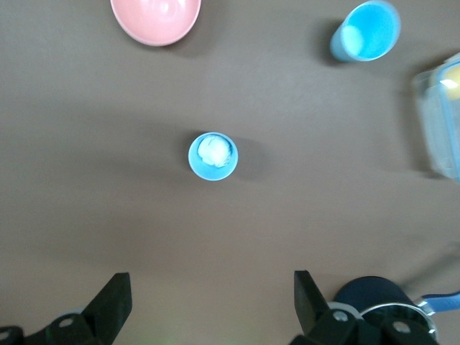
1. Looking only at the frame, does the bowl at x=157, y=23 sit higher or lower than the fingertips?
higher
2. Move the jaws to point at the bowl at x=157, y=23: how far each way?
left by 10.8 cm; up by 26.9 cm
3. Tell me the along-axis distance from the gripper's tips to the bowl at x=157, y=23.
32.0 cm
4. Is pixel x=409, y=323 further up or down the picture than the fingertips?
down
